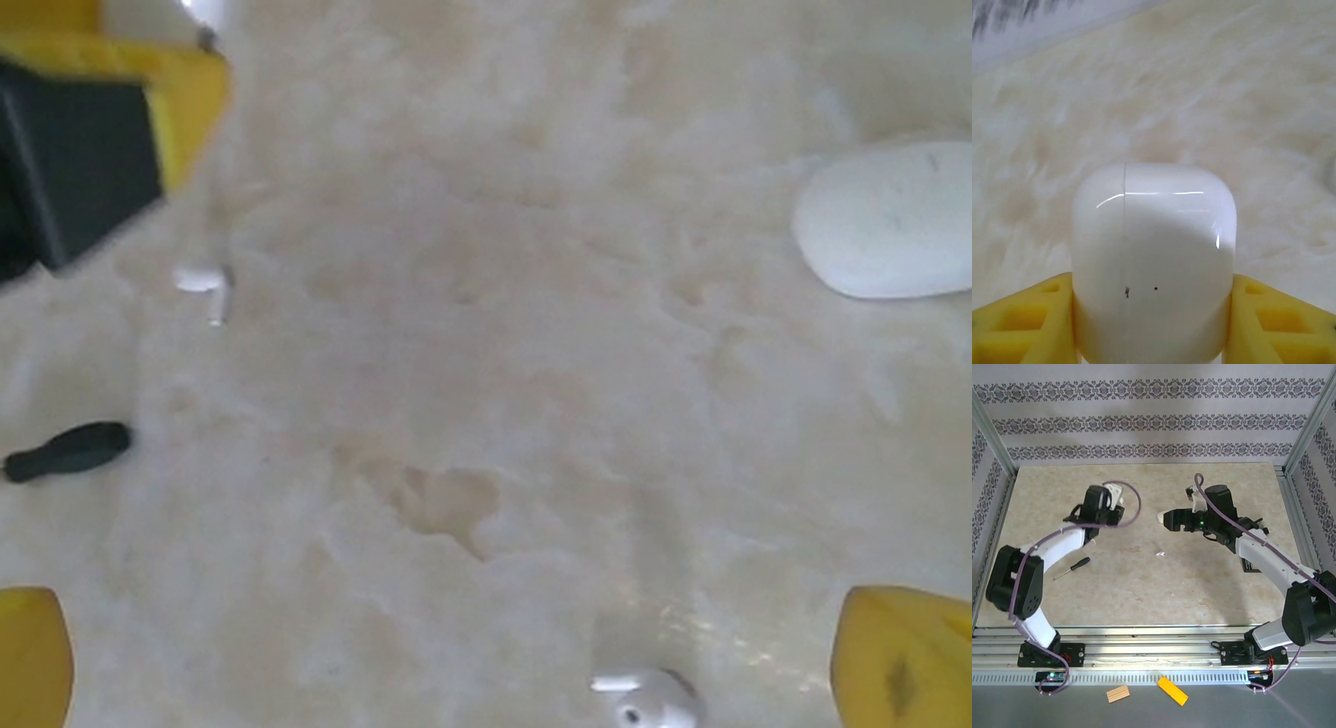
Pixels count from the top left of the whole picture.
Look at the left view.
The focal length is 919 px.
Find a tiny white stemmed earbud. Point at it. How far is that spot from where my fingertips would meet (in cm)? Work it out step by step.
Where the fingertips would meet: pixel (453, 634), depth ~ 9.3 cm
Tiny white stemmed earbud: pixel (644, 706), depth ~ 24.7 cm
Forward = object depth - fingertip depth = 24.7 - 9.3 = 15.4 cm
Right of the fingertips ~ 5.3 cm
Down from the fingertips ~ 7.8 cm
Total distance = sqrt(forward**2 + right**2 + down**2) = sqrt(15.4**2 + 5.3**2 + 7.8**2) = 18.1 cm
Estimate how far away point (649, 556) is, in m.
0.279
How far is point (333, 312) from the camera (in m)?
0.381
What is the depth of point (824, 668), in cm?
24.5
